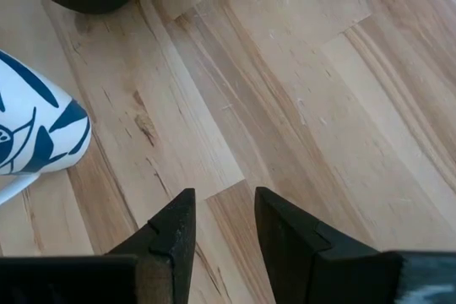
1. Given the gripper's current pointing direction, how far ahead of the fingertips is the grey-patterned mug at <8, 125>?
53 mm.
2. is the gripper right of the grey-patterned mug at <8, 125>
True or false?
True.
